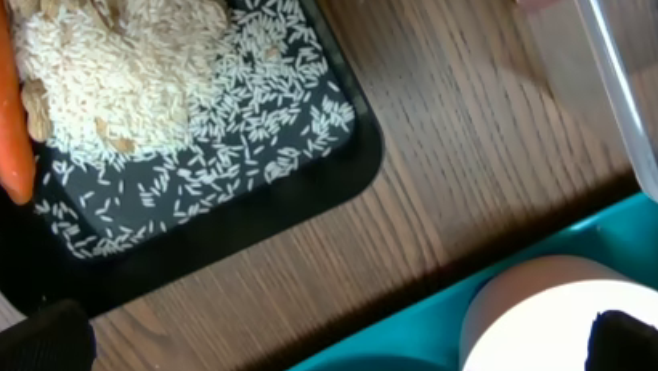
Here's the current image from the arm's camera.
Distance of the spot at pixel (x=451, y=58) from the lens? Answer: 245 mm
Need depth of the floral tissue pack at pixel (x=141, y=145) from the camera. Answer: Not in the image
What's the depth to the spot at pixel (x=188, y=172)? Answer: 261 mm
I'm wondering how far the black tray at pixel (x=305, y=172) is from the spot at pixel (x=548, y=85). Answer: 127 mm
